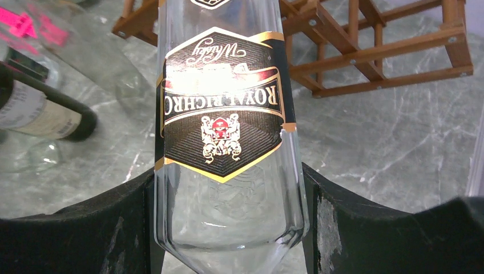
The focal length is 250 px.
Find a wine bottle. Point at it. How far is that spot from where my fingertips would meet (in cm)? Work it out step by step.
Where the fingertips would meet: at (236, 167), depth: about 14.9 cm
Wine bottle: at (41, 113), depth: about 32.5 cm
Ahead = object depth - fingertip depth = 32.5 - 14.9 = 17.6 cm
Right of the fingertips: about -26.6 cm
Down from the fingertips: about -4.8 cm
Total distance = sqrt(ahead^2 + right^2 + down^2) = sqrt(17.6^2 + (-26.6)^2 + (-4.8)^2) = 32.3 cm
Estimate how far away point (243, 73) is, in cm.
10.9
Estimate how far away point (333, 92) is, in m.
0.451
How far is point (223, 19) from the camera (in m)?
0.116
